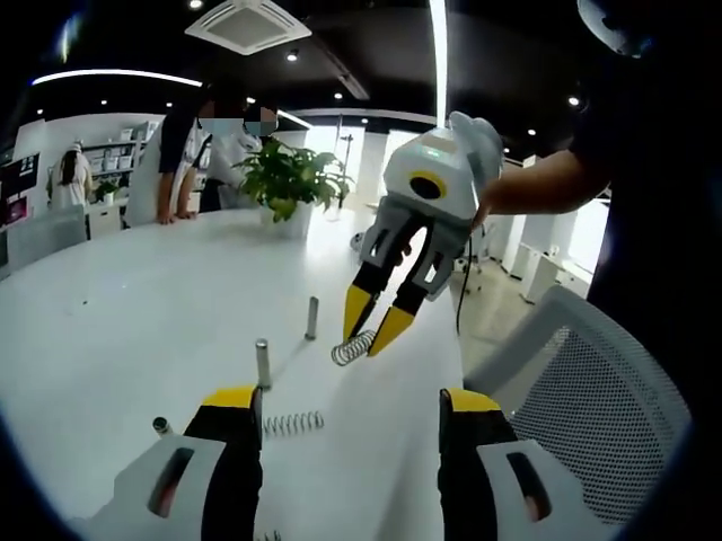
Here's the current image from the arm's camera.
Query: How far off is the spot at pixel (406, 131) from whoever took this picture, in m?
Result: 4.285
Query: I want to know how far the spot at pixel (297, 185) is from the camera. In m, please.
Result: 0.667
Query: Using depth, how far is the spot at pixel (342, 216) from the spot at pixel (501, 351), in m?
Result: 1.287
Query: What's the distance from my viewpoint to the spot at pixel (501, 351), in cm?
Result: 23.5
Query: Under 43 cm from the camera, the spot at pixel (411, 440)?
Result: yep
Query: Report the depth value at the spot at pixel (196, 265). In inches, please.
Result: 17.3
